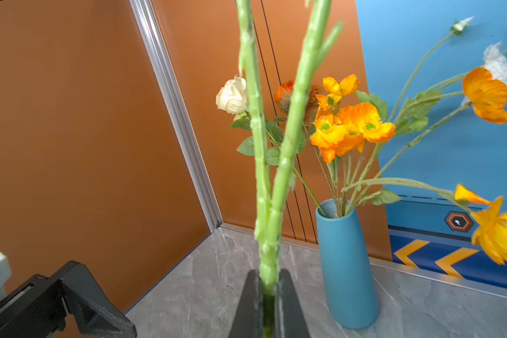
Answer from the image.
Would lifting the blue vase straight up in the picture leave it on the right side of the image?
yes
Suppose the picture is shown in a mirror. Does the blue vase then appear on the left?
yes
